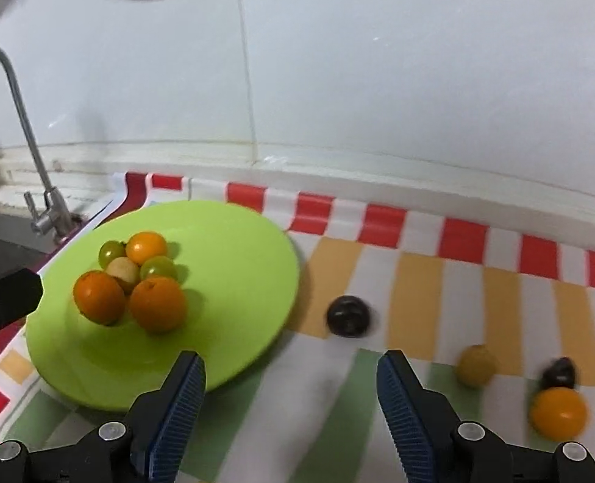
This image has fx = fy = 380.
The distance from the camera to the striped cloth @ (x=494, y=413) comes out to 184 mm.
Checking the dark fruit @ (x=347, y=317) against pixel (x=260, y=457), the farther from the camera turns out to be the dark fruit @ (x=347, y=317).
The depth of the green plate @ (x=248, y=277) is 274 mm.
Taking depth into account, the green plate @ (x=248, y=277) and the orange fruit @ (x=558, y=412) are 226 mm apart.
Along the camera's viewing axis, pixel (x=202, y=366) is 110 mm out.
Checking pixel (x=260, y=139) against the orange fruit @ (x=558, y=412), the farther from the camera turns out to be pixel (x=260, y=139).
The distance from the camera to pixel (x=545, y=97) is 237 mm.
The image puts pixel (x=270, y=360) at a depth of 227 mm.
